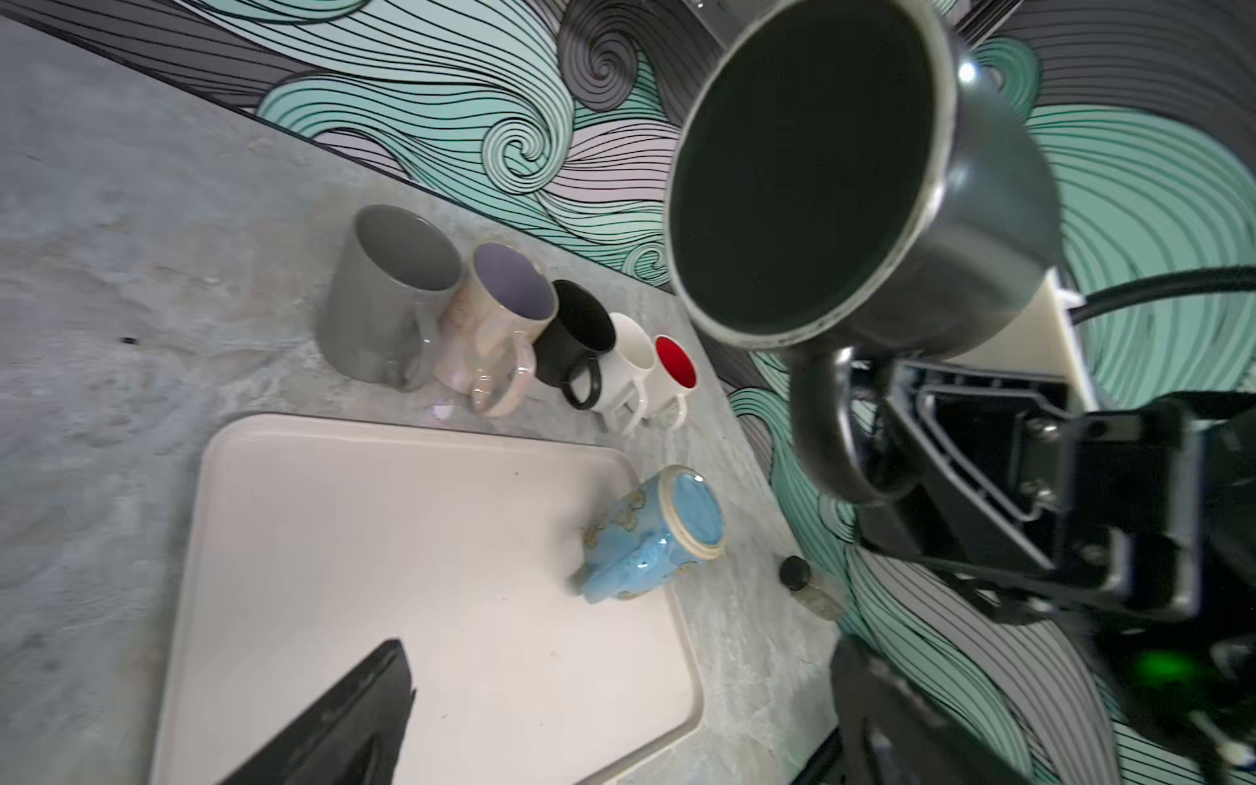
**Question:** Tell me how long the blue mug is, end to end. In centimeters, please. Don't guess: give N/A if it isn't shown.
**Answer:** Approximately 13.9 cm

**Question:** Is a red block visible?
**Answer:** No

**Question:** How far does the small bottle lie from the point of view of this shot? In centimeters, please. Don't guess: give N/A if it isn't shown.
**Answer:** Approximately 61.5 cm

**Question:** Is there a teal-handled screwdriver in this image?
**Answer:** No

